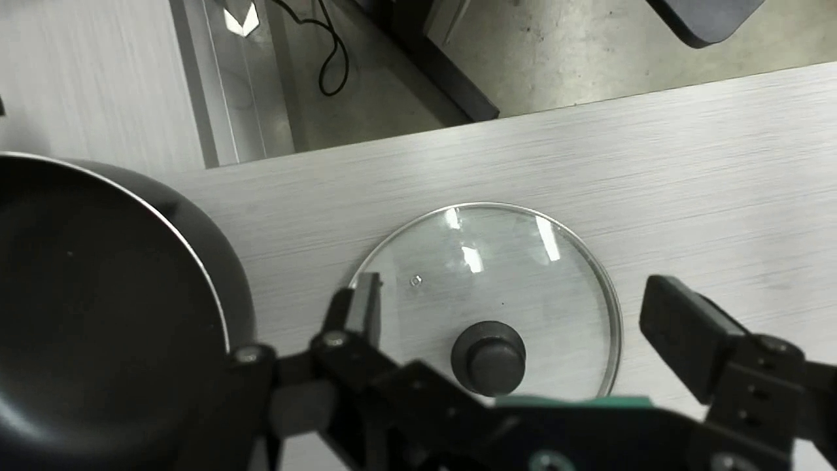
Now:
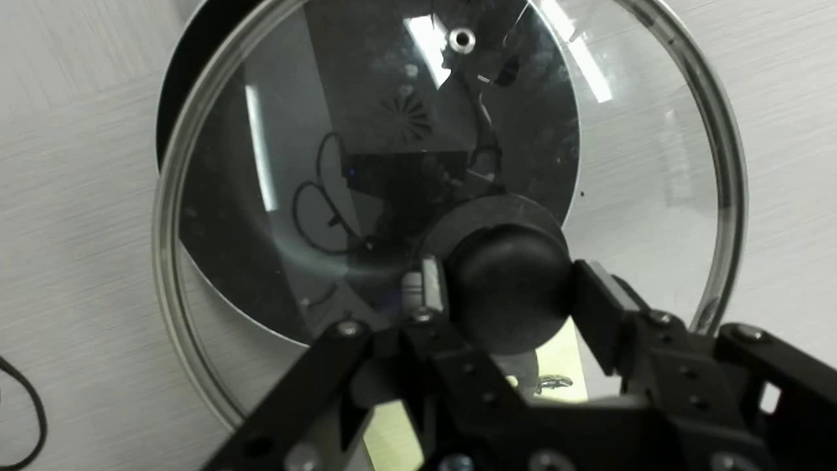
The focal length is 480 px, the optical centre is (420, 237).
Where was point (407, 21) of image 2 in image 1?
out of view
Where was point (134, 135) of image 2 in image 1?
out of view
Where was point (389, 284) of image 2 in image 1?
out of view
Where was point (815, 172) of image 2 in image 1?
[573, 387]
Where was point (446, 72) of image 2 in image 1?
out of view
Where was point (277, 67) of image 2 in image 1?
out of view
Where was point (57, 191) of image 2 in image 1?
out of view
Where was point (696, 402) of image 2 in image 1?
on the gripper
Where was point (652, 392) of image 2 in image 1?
on the gripper
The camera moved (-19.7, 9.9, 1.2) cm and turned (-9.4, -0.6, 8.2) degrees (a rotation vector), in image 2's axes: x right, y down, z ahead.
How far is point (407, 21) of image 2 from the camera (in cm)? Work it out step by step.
In image 1: out of view, so can't triangulate
Estimated depth ≈ 18.3 cm
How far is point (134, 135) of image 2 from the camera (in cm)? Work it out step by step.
In image 1: out of view, so can't triangulate
Estimated depth ≈ 35.1 cm
